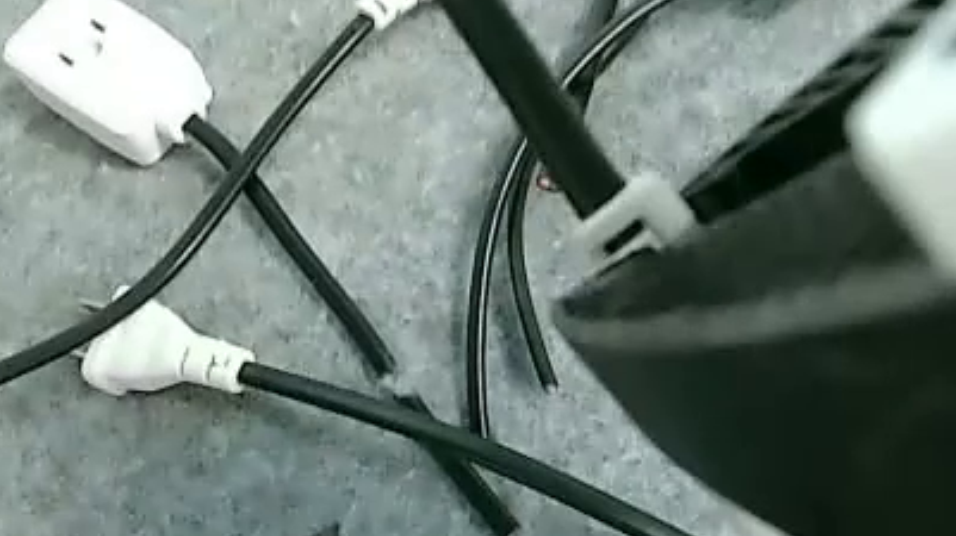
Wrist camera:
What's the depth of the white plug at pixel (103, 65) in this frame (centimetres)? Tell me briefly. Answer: The distance between the lens and the white plug at pixel (103, 65) is 26.5cm.
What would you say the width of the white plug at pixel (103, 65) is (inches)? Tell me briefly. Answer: In reality, the white plug at pixel (103, 65) is 1.3in wide.
